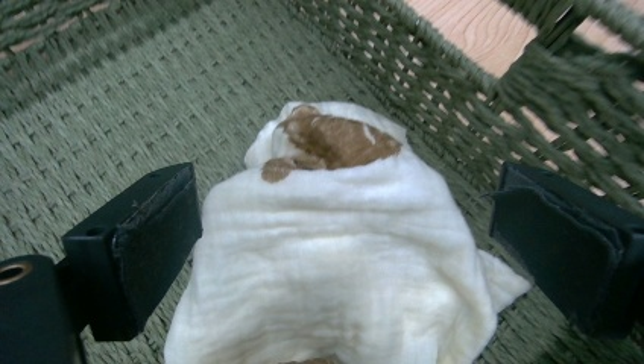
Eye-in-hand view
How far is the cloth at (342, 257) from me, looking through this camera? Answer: About 0.14 m
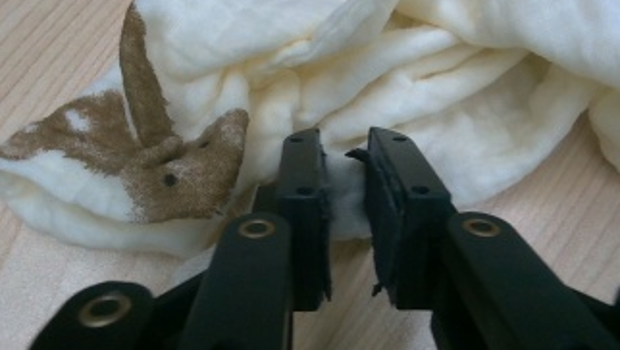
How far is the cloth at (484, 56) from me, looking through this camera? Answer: About 0.10 m
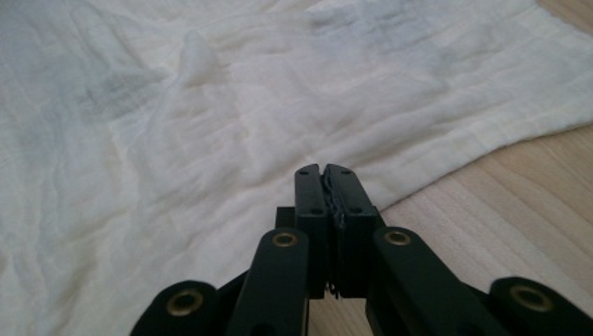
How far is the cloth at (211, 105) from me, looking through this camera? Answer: About 0.15 m
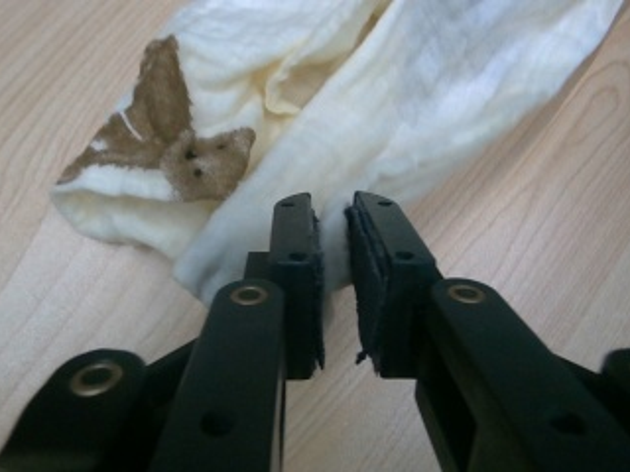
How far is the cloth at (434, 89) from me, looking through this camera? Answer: About 0.14 m
